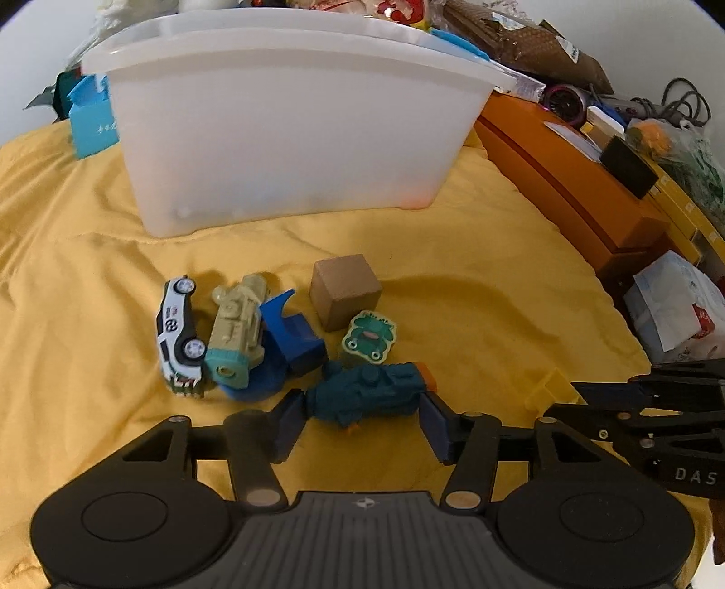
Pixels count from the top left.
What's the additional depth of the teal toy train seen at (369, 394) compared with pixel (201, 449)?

That's about 6.2 centimeters.

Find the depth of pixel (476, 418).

It's about 9.8 centimeters away.

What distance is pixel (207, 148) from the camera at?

That's 15.7 centimeters.

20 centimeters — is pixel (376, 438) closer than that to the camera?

yep

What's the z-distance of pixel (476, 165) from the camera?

Close to 33.9 centimeters.

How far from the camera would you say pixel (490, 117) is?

It's roughly 36.2 centimeters from the lens.

